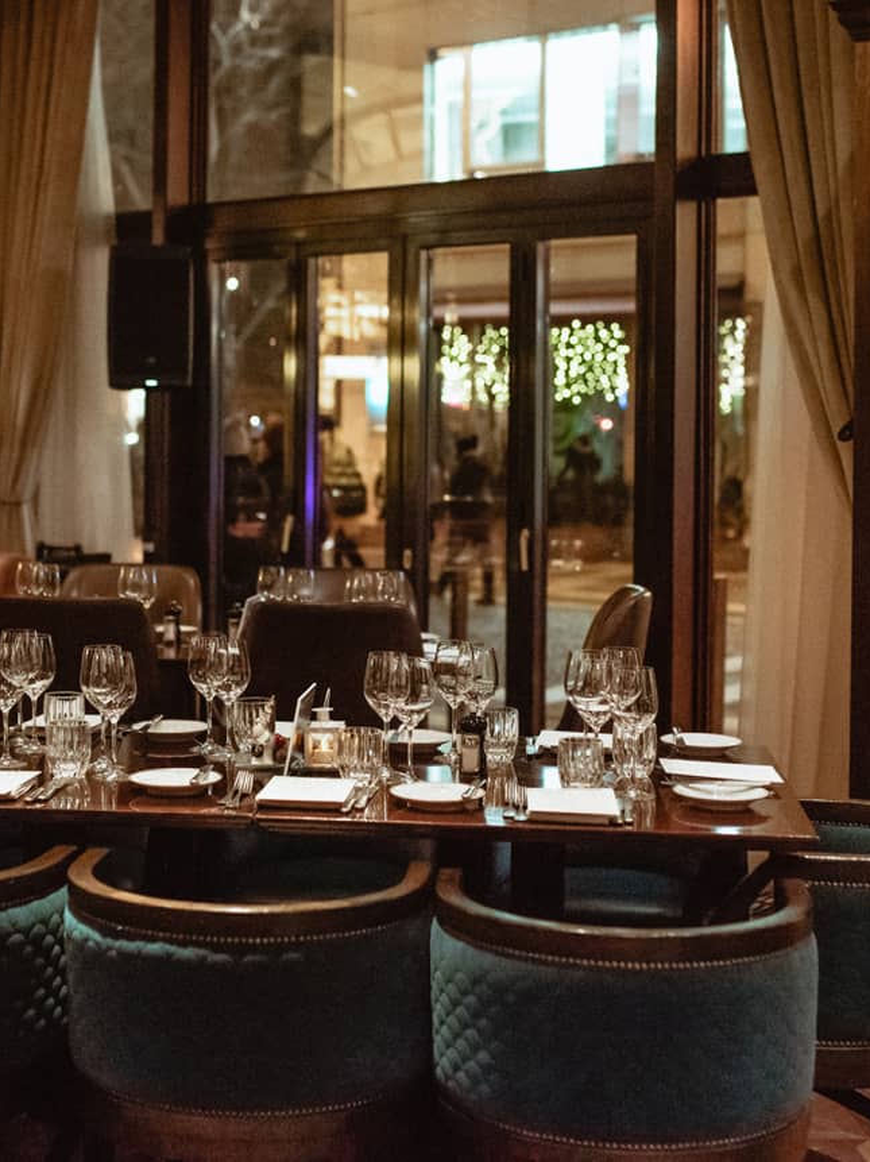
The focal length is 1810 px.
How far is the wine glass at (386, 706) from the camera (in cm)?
357.4
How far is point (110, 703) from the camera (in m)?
3.629
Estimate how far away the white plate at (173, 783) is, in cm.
338.9
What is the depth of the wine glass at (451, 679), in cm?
375.0
